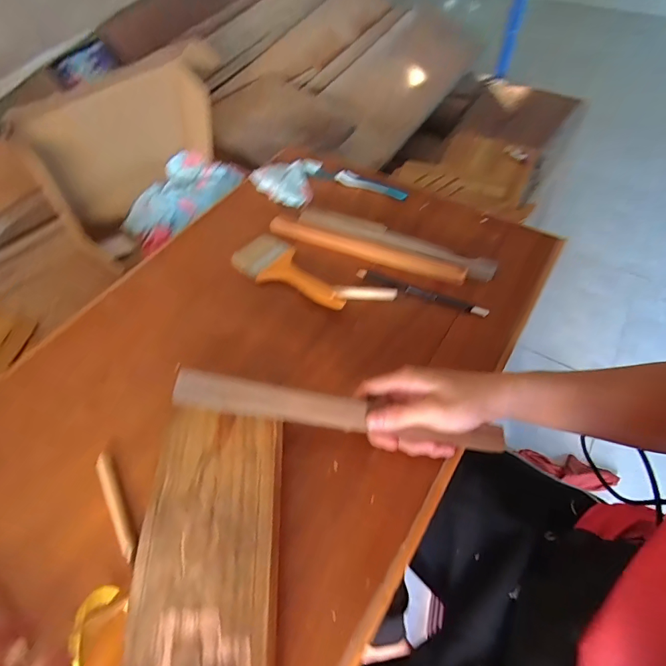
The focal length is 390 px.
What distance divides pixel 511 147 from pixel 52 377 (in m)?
1.09

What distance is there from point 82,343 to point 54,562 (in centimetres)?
25.5

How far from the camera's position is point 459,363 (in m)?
0.48

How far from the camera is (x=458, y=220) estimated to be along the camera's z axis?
588mm

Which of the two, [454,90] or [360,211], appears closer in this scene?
[360,211]

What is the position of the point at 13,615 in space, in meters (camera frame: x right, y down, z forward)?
(-0.264, 0.233, 0.326)

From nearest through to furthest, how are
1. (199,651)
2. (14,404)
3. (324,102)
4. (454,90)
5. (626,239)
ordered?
(199,651), (14,404), (324,102), (454,90), (626,239)

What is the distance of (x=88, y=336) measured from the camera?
0.51 m

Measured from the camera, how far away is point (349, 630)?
1.080ft

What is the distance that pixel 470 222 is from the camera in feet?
1.91

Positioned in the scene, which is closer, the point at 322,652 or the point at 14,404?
the point at 322,652

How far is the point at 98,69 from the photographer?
3.024 feet

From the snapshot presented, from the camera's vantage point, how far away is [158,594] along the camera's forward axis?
1.020 feet

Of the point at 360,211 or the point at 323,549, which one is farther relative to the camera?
the point at 360,211

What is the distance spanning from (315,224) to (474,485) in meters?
0.40

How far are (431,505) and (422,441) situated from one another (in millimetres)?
61

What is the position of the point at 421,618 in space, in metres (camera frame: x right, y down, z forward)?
(0.184, 0.594, 0.815)

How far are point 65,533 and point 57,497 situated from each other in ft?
0.13

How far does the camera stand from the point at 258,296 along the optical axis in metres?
0.52

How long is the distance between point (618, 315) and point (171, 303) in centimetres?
140.1

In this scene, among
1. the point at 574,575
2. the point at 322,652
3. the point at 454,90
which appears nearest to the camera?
the point at 322,652

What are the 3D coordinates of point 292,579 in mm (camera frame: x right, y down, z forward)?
(-36, 215, 343)

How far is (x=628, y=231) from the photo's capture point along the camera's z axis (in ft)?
4.87
